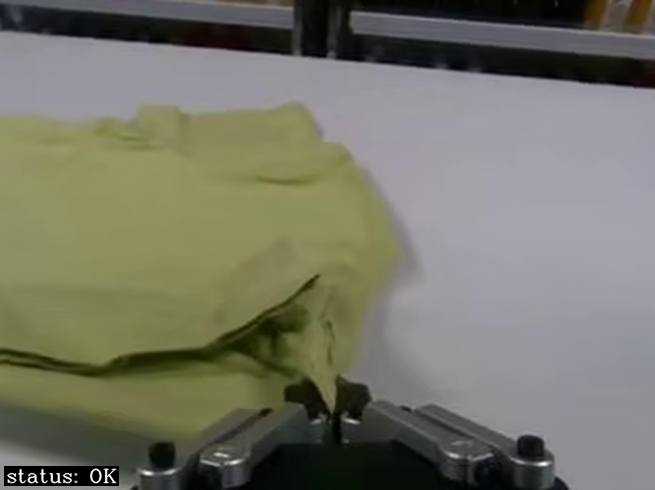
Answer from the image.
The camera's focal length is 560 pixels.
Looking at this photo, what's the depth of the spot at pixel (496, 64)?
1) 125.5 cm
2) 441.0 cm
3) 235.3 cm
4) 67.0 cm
1
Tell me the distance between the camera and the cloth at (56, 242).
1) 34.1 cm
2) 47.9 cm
1
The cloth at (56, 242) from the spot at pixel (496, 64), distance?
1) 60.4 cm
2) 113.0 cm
2
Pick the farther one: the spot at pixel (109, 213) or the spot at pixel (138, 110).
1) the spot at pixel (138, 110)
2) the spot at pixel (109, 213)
1
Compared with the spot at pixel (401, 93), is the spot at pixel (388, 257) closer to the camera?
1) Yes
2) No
1
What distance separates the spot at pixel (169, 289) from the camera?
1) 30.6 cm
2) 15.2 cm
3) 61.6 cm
1
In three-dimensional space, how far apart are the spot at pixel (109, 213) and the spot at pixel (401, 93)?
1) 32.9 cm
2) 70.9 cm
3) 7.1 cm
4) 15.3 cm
1
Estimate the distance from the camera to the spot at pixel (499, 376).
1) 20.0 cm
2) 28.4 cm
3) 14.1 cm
2
